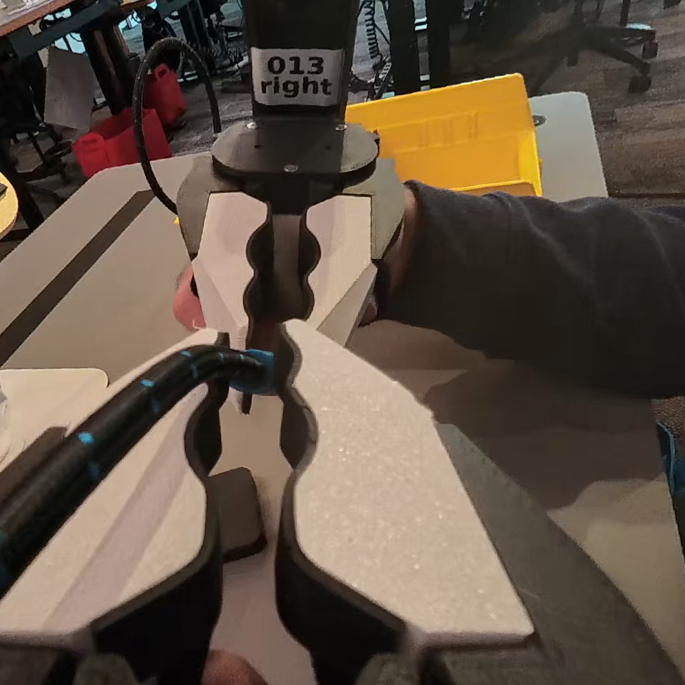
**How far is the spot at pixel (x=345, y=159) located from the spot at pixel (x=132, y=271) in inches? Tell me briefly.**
Looks like 18.5 in.

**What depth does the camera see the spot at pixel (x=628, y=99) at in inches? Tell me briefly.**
About 94.5 in.

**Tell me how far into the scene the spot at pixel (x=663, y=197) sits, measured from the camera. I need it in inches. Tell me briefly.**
Roughly 72.1 in from the viewpoint.

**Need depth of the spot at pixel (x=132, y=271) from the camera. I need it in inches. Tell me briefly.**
Close to 24.9 in.

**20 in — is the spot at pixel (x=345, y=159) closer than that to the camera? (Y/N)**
Y

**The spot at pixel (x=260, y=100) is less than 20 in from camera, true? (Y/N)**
Y

